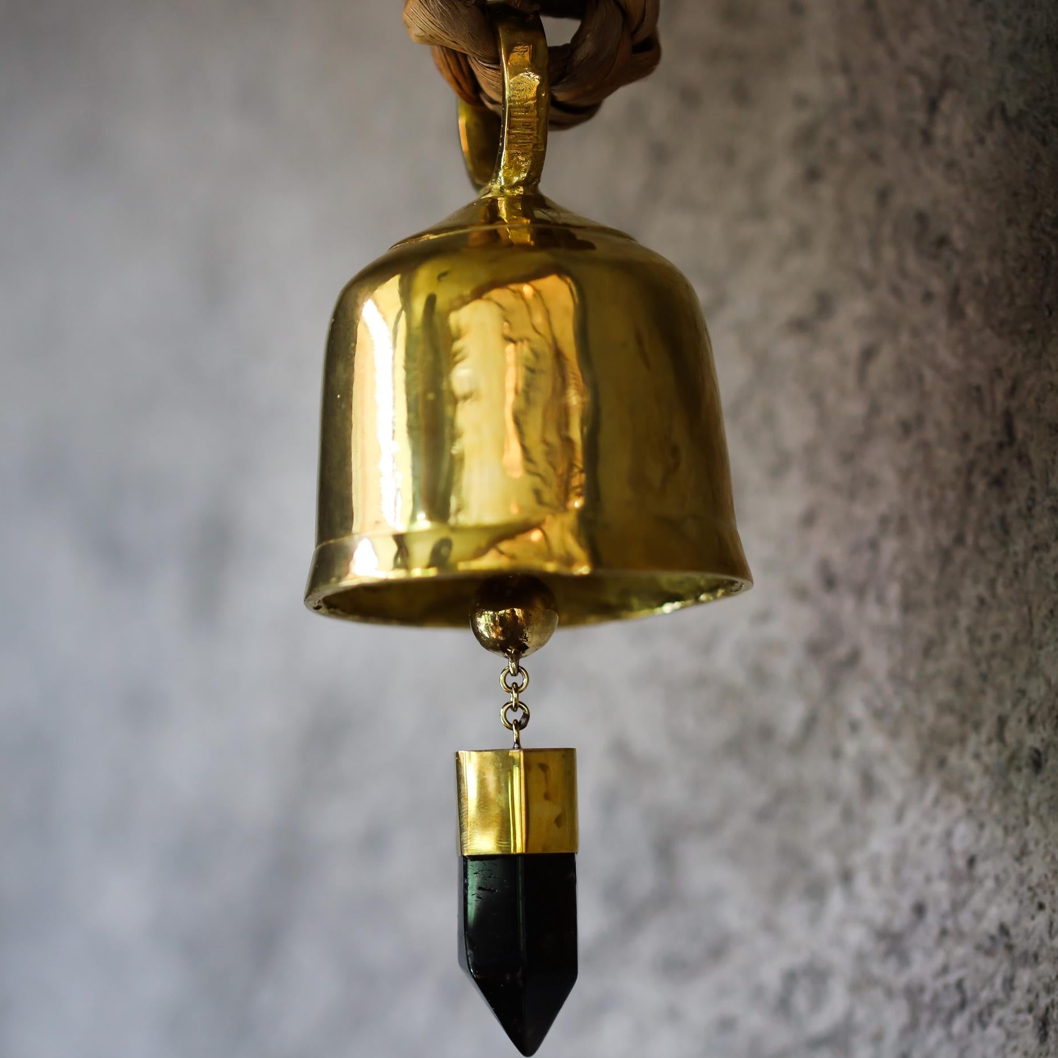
<question>I'm curious how wide the black crystal point at <519, 938> is. I need it in metres.</question>
<answer>Measured across, the black crystal point at <519, 938> comes to 0.016 m.</answer>
<question>I'm curious how wide the bell clapper at <516, 834> is. I need it in metres.</question>
<answer>Measured across, the bell clapper at <516, 834> comes to 0.015 m.</answer>
<question>I'm curious how wide the brass bell at <519, 405> is. I need it in metres.</question>
<answer>Measured across, the brass bell at <519, 405> comes to 0.050 m.</answer>
<question>Length of the black crystal point at <519, 938> (longest side) in metres?</question>
<answer>The longest visible dimension of the black crystal point at <519, 938> is 0.026 m.</answer>
